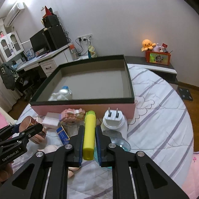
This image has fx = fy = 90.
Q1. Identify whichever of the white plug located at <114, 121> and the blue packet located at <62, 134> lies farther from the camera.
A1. the blue packet

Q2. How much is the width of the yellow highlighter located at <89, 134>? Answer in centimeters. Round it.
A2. 1 cm

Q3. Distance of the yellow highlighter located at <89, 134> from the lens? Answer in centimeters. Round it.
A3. 9 cm

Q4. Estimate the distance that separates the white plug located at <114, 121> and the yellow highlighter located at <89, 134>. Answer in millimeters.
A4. 61 mm

